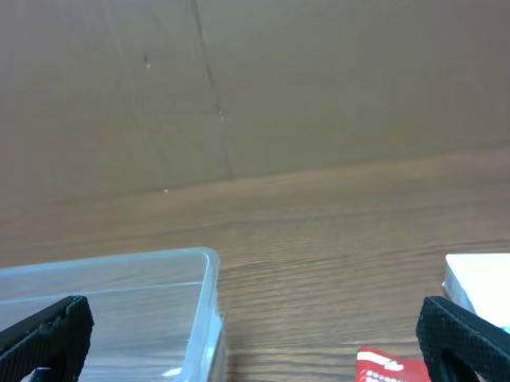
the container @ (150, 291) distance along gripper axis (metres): 0.160
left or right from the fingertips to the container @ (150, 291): left
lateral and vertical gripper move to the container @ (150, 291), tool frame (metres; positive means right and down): -0.086, 0.131
